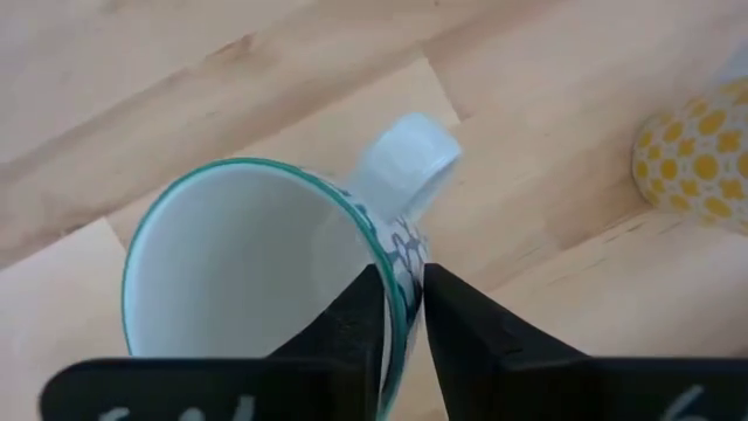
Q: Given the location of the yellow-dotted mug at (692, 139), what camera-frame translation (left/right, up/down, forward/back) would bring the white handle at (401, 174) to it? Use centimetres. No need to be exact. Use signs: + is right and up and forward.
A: [+14, +2, +8]
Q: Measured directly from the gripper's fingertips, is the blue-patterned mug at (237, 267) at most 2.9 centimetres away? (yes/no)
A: No
